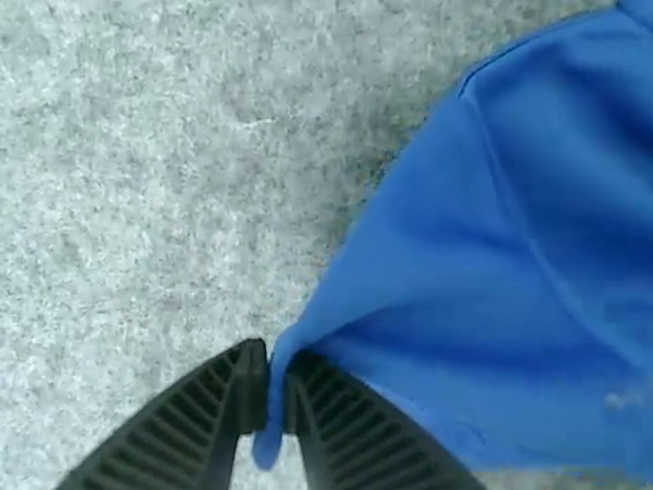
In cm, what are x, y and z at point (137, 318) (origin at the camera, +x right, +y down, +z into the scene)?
(-5.4, 2.1, 16.7)

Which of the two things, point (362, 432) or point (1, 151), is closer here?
point (362, 432)

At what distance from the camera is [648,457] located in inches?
6.82

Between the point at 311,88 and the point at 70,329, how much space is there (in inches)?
3.73

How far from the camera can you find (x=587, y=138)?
154 millimetres

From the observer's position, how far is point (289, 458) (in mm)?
178

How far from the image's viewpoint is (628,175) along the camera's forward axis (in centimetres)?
15.7

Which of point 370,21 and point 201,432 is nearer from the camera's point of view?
point 201,432

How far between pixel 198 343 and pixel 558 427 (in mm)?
104

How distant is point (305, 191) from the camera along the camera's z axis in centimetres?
16.1

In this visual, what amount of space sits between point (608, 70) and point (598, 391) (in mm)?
86

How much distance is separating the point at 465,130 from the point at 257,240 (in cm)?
6.1

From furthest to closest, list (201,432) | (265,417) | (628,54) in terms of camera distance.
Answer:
(628,54), (265,417), (201,432)

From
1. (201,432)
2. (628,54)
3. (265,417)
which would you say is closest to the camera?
(201,432)

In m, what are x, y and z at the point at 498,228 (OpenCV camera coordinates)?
(0.045, -0.004, 0.159)

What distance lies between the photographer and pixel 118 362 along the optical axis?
17.0cm

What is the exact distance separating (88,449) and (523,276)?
0.444 feet

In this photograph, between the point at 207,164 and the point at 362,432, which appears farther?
the point at 207,164

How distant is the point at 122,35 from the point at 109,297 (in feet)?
0.23

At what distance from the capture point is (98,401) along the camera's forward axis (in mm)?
172

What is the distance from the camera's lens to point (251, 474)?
0.18m

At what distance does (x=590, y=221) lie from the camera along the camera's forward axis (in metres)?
0.16

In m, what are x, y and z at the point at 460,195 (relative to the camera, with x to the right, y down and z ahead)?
(0.034, -0.013, 0.156)
